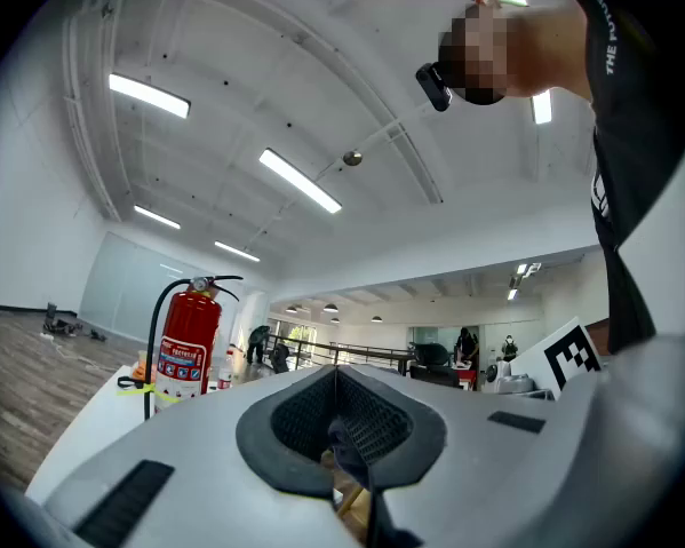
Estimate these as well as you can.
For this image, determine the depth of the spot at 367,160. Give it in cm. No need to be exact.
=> 243 cm
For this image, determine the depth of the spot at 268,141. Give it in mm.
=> 2201 mm
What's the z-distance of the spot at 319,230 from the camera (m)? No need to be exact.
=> 4.27 m
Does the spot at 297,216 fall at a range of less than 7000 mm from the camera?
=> yes
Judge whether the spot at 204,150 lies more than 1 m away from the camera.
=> yes
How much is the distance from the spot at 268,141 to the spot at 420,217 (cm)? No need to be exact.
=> 281 cm
